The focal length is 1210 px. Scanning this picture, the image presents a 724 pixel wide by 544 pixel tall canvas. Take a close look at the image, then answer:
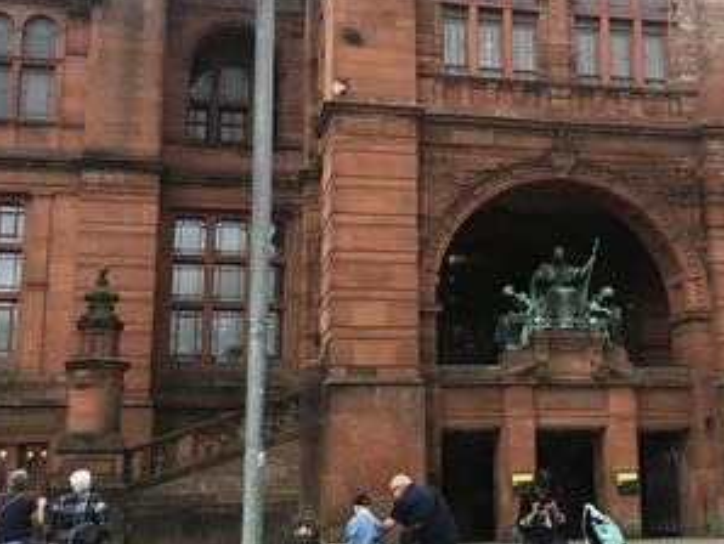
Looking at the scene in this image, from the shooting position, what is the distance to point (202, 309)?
107 feet

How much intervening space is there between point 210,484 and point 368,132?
8110 mm

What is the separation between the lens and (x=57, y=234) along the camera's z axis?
3173 cm

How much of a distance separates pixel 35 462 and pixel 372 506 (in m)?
9.74

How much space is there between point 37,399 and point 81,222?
4.49m

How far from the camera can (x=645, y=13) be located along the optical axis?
94.8 ft

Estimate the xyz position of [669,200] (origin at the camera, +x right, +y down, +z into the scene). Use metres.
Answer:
(7.16, -1.66, 27.72)

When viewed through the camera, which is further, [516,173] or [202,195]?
[202,195]

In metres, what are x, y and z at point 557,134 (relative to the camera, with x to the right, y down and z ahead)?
(4.49, -3.16, 27.53)

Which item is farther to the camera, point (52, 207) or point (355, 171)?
point (52, 207)

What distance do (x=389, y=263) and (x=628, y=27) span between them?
28.3 ft

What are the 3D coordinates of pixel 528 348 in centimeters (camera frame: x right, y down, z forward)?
(367, 169, 2664)

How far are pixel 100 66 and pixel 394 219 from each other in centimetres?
1043

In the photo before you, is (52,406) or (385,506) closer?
(385,506)

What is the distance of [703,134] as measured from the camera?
27.8 m

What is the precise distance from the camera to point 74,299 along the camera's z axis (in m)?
31.3

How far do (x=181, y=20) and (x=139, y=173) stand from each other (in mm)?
5020

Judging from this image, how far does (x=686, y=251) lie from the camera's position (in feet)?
90.3

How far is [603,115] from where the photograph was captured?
1103 inches

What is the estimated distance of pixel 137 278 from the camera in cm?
3135

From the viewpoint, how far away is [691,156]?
28051mm
